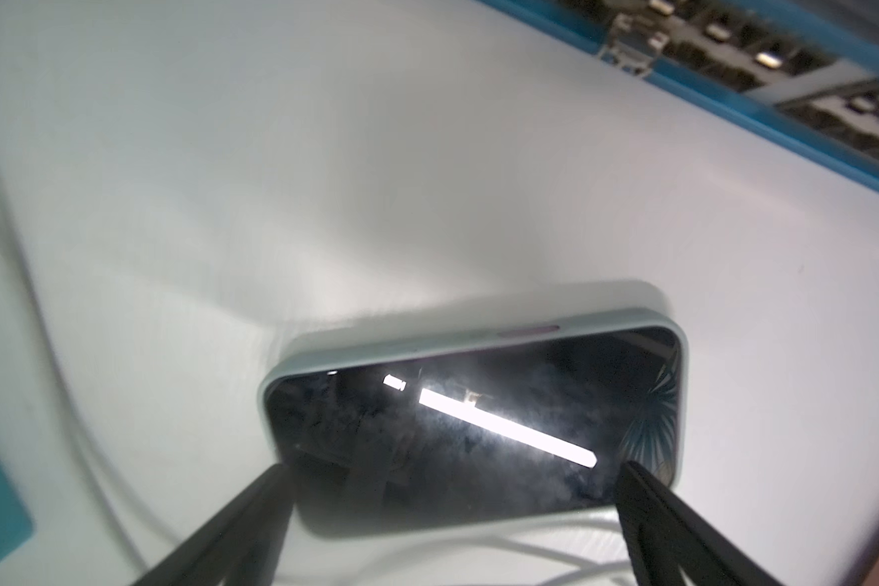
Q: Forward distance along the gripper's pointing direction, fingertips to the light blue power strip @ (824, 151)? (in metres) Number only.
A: 0.045
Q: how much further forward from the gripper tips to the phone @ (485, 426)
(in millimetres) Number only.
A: 25
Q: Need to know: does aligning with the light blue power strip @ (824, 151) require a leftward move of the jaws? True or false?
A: False
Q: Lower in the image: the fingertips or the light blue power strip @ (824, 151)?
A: The fingertips
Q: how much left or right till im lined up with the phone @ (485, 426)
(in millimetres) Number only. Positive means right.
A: 12
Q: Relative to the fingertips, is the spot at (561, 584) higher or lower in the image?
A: Lower
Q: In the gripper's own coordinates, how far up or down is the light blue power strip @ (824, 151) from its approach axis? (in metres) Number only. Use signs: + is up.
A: 0.076
